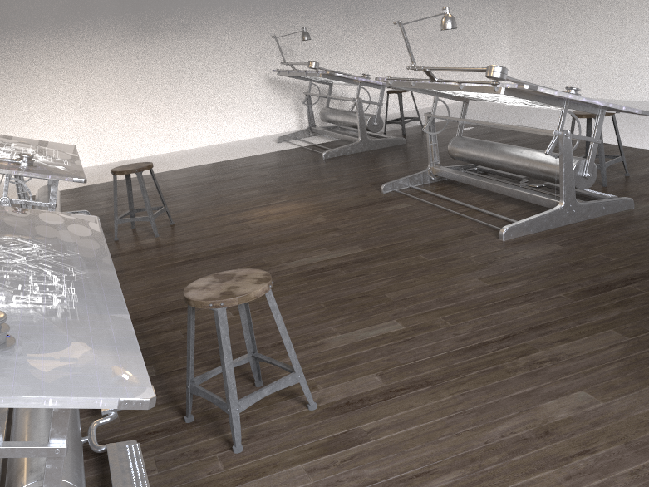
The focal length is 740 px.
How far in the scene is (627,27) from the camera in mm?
8815

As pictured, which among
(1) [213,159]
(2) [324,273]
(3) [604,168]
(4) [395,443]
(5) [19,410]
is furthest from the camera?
(1) [213,159]

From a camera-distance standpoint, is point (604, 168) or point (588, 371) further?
point (604, 168)

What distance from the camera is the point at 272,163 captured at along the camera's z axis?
7.96 metres

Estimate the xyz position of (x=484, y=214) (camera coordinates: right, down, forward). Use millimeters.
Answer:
(1076, -194, 4931)

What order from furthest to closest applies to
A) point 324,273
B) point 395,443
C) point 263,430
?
point 324,273 → point 263,430 → point 395,443

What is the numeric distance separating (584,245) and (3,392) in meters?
3.32

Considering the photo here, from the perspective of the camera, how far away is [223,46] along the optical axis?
32.0 feet

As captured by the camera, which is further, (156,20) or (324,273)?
(156,20)

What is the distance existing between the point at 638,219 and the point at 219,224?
9.72 ft

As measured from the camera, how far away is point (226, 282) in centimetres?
263

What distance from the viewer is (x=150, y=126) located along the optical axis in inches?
381

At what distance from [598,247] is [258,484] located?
2512mm

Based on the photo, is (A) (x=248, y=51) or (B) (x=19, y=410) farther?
(A) (x=248, y=51)

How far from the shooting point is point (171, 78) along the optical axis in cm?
964

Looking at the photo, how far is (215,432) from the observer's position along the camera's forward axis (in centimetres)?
267

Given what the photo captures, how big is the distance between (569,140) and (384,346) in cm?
199

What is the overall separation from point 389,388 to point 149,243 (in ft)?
9.93

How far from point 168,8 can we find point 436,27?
3.91 meters

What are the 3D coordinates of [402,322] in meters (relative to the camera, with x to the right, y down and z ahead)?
(0.36, 0.36, 3.38)

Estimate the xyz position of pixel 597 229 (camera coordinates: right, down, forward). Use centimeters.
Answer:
(162, -8, 431)

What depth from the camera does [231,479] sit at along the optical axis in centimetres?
238

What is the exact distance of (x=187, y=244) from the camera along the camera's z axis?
519 cm
